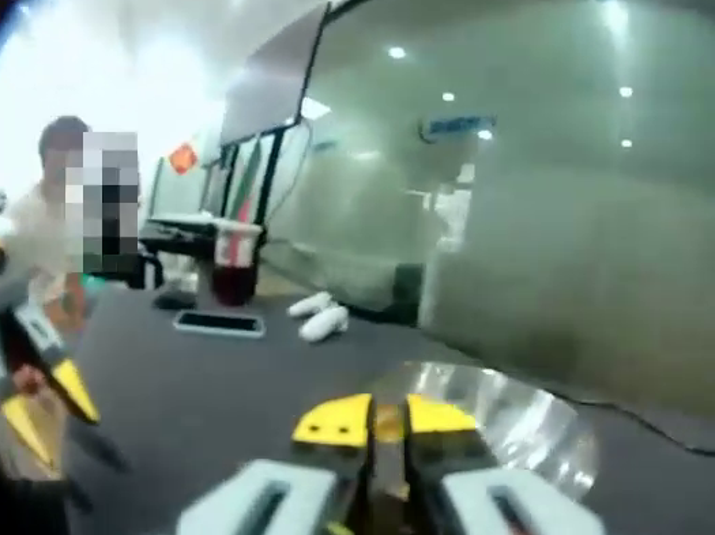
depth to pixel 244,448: 8 in.
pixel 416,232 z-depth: 29 in.
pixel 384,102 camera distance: 34 in.
